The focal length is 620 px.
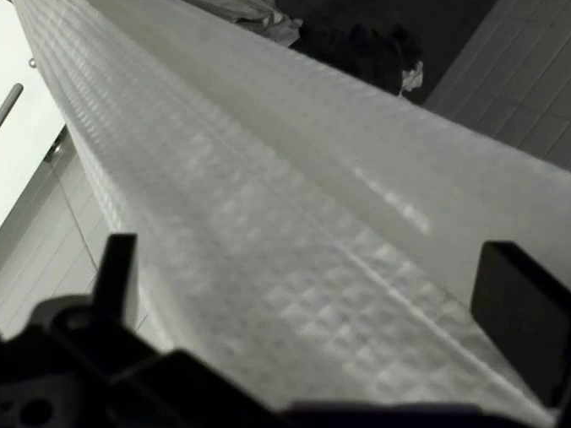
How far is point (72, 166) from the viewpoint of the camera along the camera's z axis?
0.870 m

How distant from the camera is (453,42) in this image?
194.9 centimetres

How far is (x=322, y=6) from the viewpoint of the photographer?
1.684m

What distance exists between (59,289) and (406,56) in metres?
1.259

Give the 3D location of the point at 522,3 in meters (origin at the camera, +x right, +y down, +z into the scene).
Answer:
(0.667, -0.603, 1.872)

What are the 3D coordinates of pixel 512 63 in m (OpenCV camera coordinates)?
(0.618, -0.418, 1.815)

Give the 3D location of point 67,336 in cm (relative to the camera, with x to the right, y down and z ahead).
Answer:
(-3.8, 2.1, 10.5)

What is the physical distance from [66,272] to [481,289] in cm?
66.8

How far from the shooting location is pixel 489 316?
0.535ft

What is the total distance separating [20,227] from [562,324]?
88.1 centimetres

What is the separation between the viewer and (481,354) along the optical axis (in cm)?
17.8

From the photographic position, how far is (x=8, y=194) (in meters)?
0.856

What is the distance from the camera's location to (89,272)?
2.315 ft

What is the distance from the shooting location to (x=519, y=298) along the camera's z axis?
5.88 inches

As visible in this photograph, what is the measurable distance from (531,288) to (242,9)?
118.3cm

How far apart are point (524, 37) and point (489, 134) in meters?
0.296

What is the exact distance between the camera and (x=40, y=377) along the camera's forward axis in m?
0.104

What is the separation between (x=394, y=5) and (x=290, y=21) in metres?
0.622
